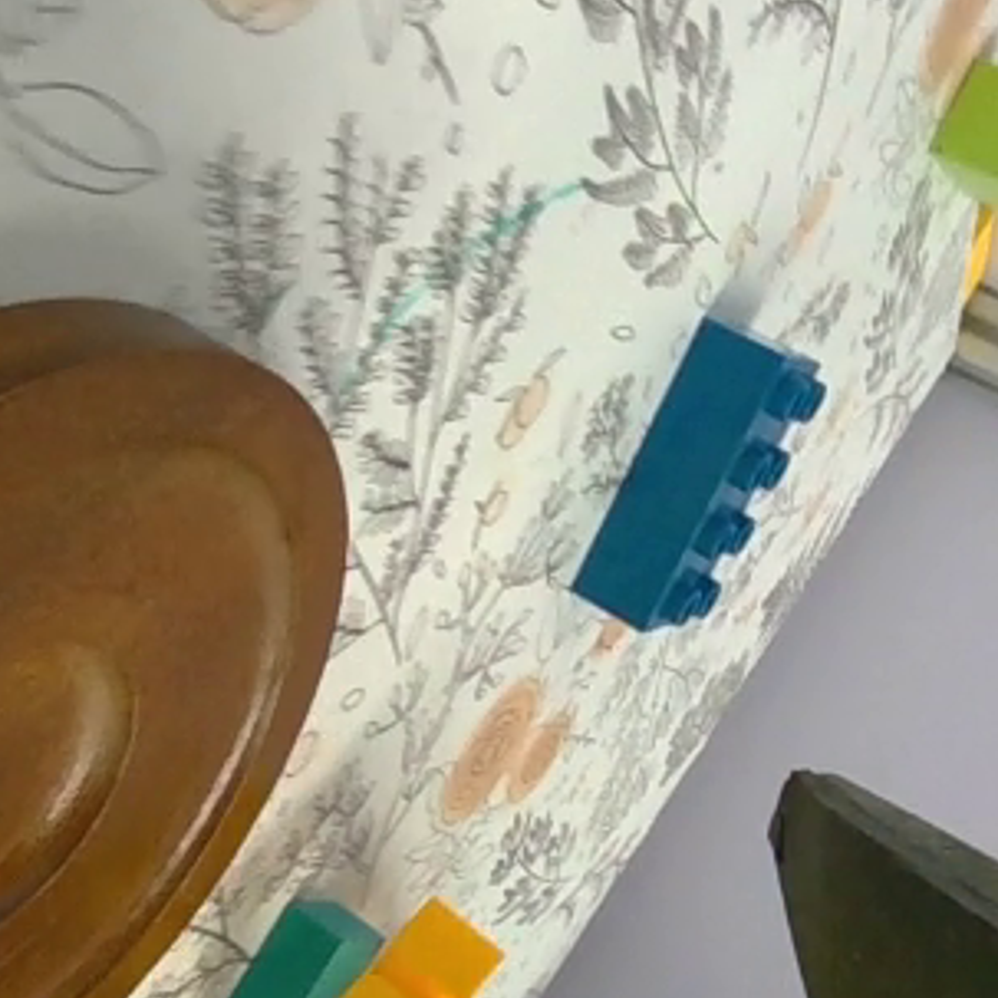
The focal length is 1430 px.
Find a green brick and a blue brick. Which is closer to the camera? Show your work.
Green brick: pixel (321, 943), depth ≈ 26.1 cm
Blue brick: pixel (709, 466), depth ≈ 29.0 cm
Comparison: 26.1 < 29.0
Closer to the camera: green brick
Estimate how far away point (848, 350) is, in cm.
40.9
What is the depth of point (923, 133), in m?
0.354
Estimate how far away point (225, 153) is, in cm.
14.0
